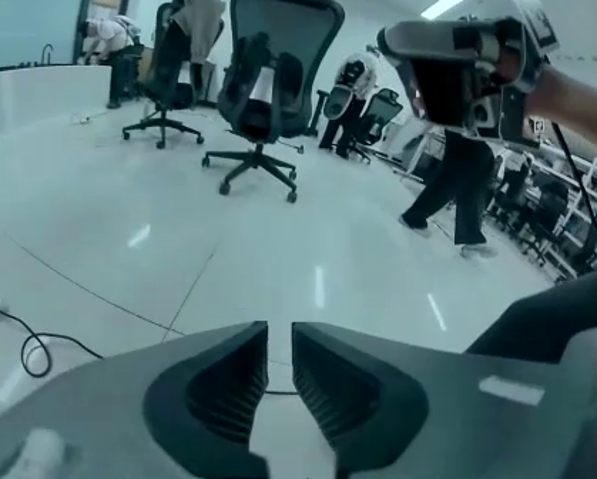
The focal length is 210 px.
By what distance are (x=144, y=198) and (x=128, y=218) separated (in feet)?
0.537

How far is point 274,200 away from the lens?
1145 mm

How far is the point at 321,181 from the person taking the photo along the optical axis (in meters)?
1.632

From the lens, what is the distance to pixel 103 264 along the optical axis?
49.8 centimetres

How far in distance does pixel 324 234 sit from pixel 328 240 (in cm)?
4.1

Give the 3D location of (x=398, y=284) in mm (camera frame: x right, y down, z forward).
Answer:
(418, 191, 872)

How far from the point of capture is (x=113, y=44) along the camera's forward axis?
145.4 centimetres

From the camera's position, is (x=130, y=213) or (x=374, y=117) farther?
(x=374, y=117)

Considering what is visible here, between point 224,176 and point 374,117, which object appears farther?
point 374,117

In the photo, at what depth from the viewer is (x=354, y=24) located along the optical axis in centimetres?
248.5

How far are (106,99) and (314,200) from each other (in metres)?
2.972

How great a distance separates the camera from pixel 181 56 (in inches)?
38.88

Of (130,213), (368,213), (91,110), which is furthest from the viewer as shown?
(91,110)

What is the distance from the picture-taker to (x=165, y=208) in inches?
31.43

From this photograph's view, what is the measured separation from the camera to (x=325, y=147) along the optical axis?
2.821 m

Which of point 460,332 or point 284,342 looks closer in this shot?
point 284,342

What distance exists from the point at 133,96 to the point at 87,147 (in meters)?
2.225

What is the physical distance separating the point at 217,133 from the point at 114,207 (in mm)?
1610

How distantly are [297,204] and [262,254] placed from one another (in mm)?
491

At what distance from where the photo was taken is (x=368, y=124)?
2486 mm

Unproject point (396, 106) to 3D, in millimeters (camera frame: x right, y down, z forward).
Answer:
(1235, -1590, 2251)

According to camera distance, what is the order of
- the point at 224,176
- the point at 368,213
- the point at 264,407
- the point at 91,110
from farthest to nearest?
the point at 91,110, the point at 368,213, the point at 224,176, the point at 264,407

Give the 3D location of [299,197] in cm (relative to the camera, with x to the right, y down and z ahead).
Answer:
(1.1, -25.1, 127.0)
